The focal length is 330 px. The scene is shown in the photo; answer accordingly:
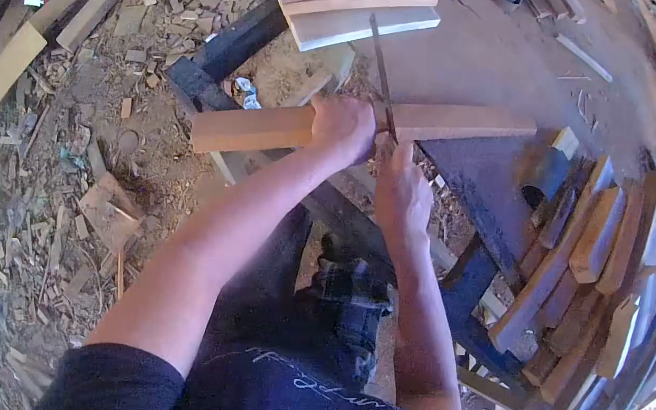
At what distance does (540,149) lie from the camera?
48.5 centimetres

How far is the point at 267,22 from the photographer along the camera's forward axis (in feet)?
1.724

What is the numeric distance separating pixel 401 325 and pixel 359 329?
193 mm

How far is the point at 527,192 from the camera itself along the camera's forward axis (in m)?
0.464

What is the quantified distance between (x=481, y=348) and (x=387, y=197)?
0.950 ft

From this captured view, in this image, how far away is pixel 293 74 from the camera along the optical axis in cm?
116.6

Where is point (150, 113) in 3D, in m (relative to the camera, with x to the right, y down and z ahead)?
(-0.690, -0.354, 1.100)

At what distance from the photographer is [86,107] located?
41.58 inches

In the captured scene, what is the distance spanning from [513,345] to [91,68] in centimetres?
172.6

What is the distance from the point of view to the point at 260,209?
0.305 metres

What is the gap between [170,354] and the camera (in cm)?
18.0

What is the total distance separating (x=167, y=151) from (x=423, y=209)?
1.009m

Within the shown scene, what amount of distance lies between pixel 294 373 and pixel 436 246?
938mm

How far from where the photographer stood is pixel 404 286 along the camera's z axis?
367 millimetres

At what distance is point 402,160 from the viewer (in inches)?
15.60

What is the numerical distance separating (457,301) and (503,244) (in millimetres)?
114

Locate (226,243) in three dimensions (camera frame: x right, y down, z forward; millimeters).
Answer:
(-88, 34, 275)

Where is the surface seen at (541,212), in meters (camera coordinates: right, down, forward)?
(0.352, 0.018, 0.453)
